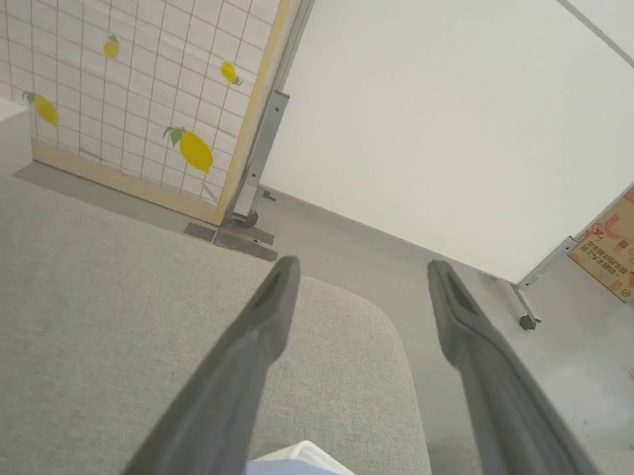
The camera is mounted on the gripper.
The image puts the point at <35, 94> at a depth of 29.7 inches.
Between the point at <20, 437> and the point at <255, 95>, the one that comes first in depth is the point at <20, 437>.
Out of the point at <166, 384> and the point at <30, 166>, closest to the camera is the point at <166, 384>.
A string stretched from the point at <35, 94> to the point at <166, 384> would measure 32.3 inches.
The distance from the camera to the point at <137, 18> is 25.9 inches.
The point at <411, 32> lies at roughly 30.4 inches from the camera.
